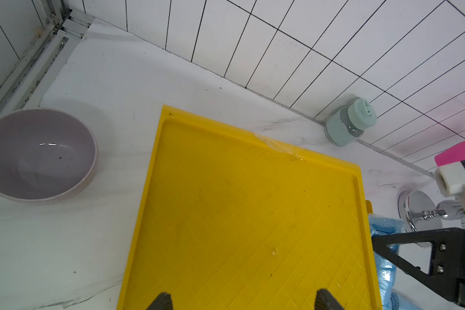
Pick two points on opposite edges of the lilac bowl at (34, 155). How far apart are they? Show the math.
Real size ≈ 11.1 cm
Edges: (31, 202), (37, 108)
Apparent size = √((37 - 31)² + (202 - 108)²) = 94 px
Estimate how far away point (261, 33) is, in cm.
42.0
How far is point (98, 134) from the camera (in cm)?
34.8
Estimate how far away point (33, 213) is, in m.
0.287
